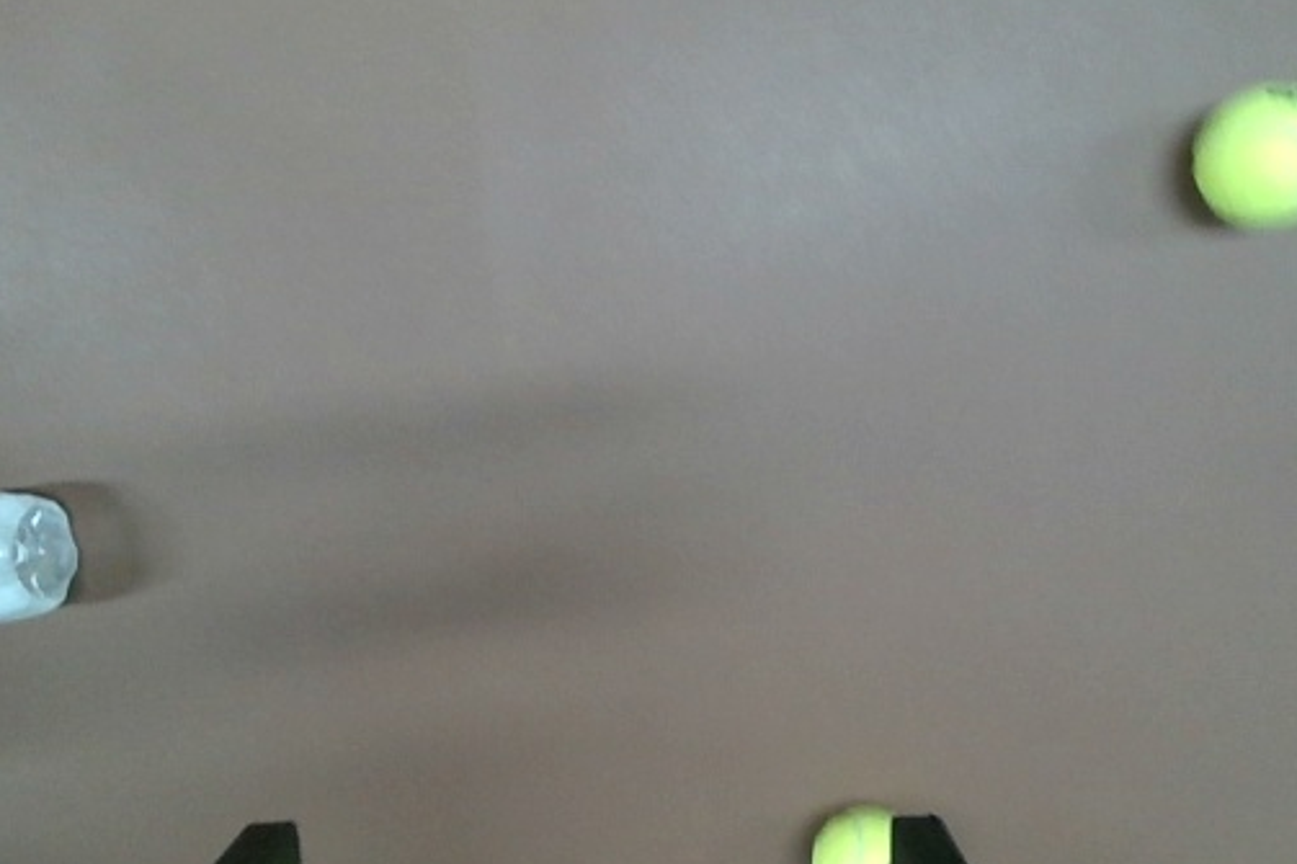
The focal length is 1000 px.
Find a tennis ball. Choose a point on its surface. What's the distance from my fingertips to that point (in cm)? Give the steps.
Where the fingertips would meet: pixel (598, 831), depth ≈ 16.4 cm
Tennis ball: pixel (1267, 156), depth ≈ 48.3 cm
Ahead = object depth - fingertip depth = 48.3 - 16.4 = 31.9 cm
Right of the fingertips ≈ 30.6 cm
Down from the fingertips ≈ -21.2 cm
Total distance = √(ahead² + right² + down²) = √(31.9² + 30.6² + (-21.2)²) = 49.0 cm
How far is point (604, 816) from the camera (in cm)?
62.8
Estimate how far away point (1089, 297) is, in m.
0.554
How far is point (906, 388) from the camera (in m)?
0.567
